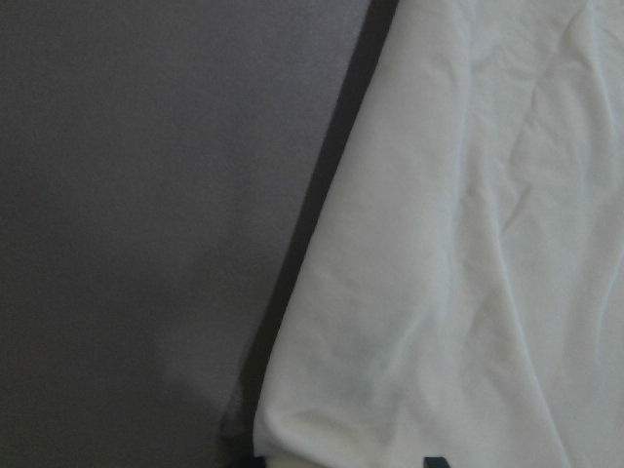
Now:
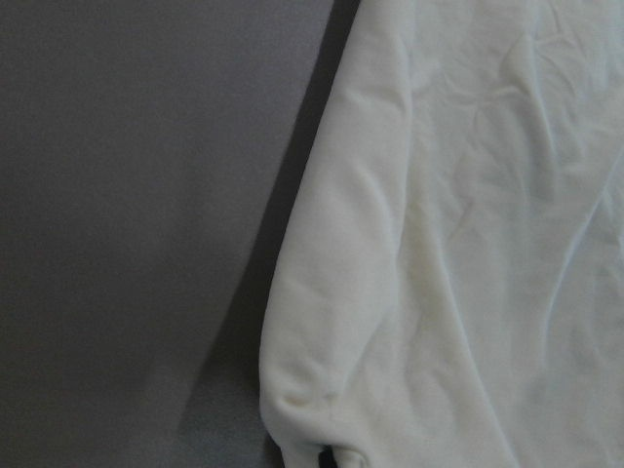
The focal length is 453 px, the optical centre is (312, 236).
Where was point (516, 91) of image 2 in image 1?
[577, 66]
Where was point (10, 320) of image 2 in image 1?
[38, 313]
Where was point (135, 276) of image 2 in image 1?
[173, 265]
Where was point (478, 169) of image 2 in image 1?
[536, 151]
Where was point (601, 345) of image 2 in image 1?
out of view
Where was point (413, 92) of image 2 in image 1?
[471, 65]
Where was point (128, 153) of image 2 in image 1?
[166, 128]
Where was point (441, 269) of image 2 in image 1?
[498, 260]
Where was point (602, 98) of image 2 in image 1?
out of view
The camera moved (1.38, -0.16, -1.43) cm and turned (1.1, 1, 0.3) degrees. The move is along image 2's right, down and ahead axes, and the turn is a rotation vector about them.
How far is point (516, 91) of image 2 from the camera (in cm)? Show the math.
Same point in image 1: (577, 66)
Lens distortion: small
With the camera's turn undone = (577, 66) rotated by (-1.1, -1, -0.3) degrees = (564, 76)
Disparity in x = 564 - 516 = 48 px
Pixels from centre = 564 - 312 = 252 px
Depth = (focal length · move right - pixels from centre · move ahead) / disparity = (453 · 1.38 - 252 · (-1.43)) / 48 = (625.14 - (-360.36)) / 48 = 985.5 / 48 = 20.5 cm
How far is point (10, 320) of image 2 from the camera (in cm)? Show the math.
Same point in image 1: (38, 313)
Lens distortion: small
With the camera's turn undone = (38, 313) rotated by (-1.1, -1, -0.3) degrees = (27, 324)
Disparity in x = 27 - 10 = 17 px
Pixels from centre = 27 - 312 = -285 px
Depth = (focal length · move right - pixels from centre · move ahead) / disparity = (453 · 1.38 - (-285) · (-1.43)) / 17 = (625.14 - 407.55) / 17 = 217.59 / 17 = 12.8 cm
